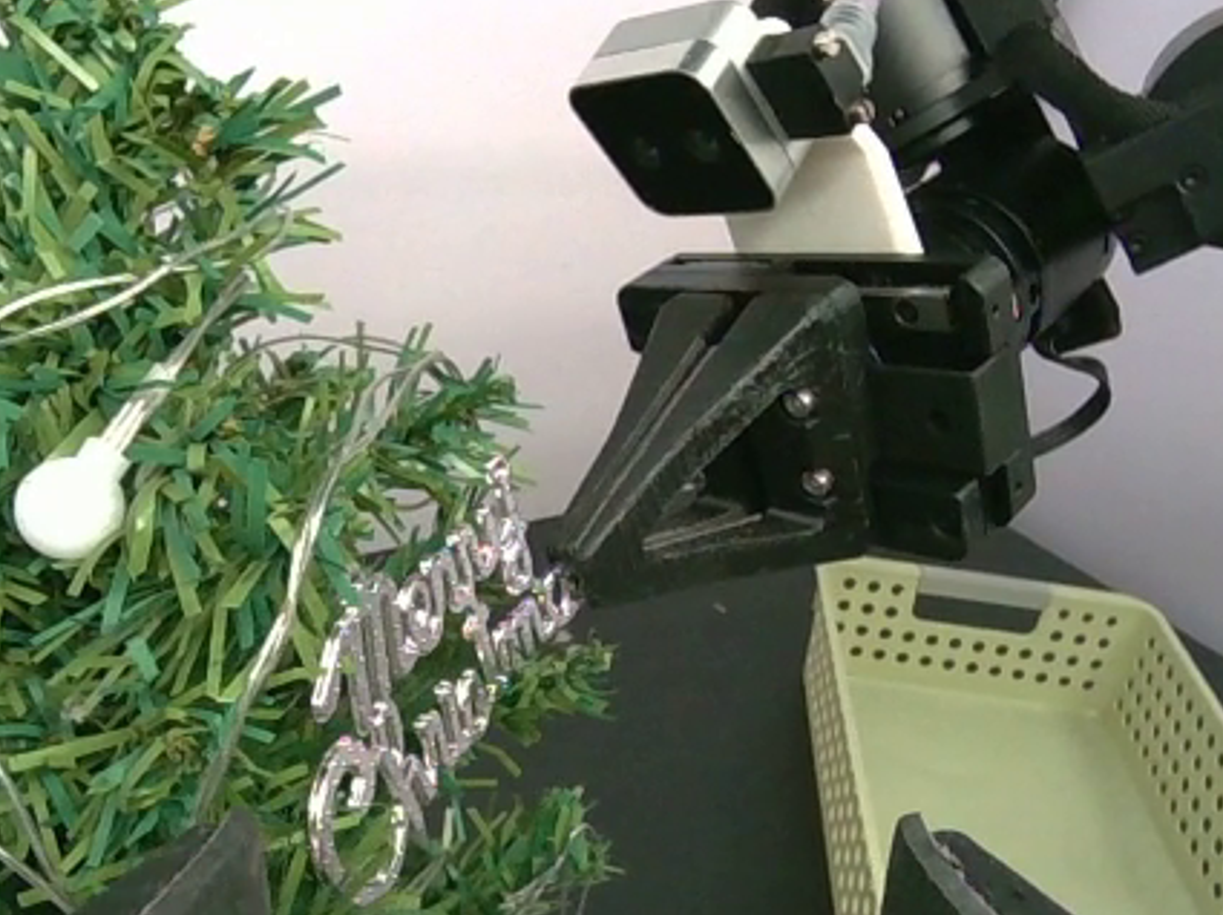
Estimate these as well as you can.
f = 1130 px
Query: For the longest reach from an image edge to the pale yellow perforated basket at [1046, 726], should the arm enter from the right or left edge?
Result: left
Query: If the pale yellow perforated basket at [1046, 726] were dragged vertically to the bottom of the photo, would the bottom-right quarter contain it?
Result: yes
